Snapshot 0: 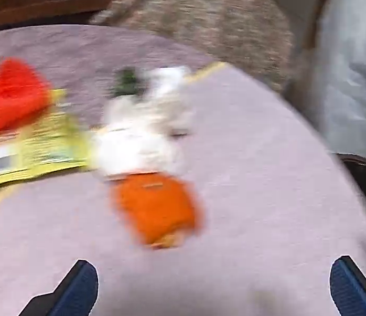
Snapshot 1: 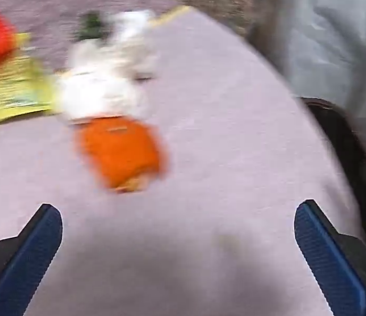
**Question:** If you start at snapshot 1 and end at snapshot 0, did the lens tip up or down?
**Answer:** up

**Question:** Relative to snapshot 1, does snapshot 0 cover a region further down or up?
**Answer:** up

